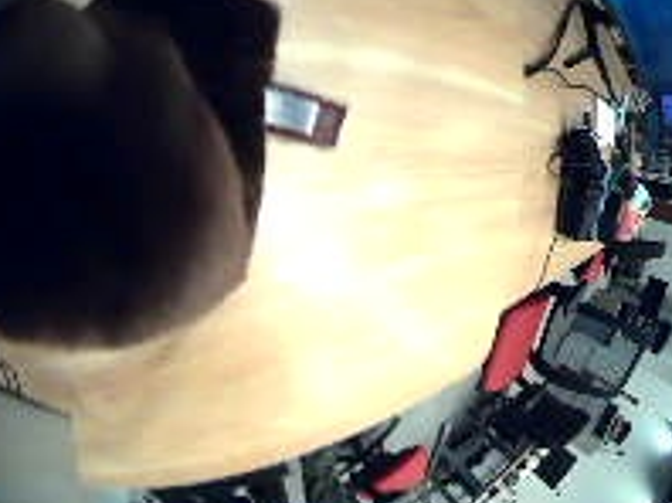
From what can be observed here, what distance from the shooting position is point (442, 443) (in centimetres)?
209.5

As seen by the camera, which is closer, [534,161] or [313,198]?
[313,198]

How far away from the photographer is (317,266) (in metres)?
0.161

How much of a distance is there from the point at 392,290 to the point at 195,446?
8.42 inches

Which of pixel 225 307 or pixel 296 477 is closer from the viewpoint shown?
pixel 225 307

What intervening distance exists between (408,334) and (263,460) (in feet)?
0.619

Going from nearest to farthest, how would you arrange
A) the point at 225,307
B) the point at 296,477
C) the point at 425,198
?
1. the point at 225,307
2. the point at 425,198
3. the point at 296,477

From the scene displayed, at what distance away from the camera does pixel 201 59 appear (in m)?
0.097

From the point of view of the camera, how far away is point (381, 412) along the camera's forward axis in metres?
0.241

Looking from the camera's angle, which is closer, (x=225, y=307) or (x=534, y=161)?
(x=225, y=307)

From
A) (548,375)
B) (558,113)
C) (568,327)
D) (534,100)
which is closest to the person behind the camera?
(534,100)

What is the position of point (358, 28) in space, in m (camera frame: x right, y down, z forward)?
(0.011, -0.134, 0.121)

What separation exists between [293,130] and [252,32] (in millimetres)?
63

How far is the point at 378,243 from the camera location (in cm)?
17.3

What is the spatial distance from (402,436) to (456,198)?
7.347 feet

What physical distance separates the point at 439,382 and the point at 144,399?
0.294m

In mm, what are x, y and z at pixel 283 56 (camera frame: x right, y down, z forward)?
(-30, -104, 114)

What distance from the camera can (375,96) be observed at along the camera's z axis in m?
0.139

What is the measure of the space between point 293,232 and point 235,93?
0.081 metres

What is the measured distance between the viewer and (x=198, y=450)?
0.551ft

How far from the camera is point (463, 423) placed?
220.8cm

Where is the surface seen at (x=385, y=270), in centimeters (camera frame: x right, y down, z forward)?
(3.6, 1.4, 18.3)

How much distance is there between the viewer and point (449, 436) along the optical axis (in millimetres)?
2193
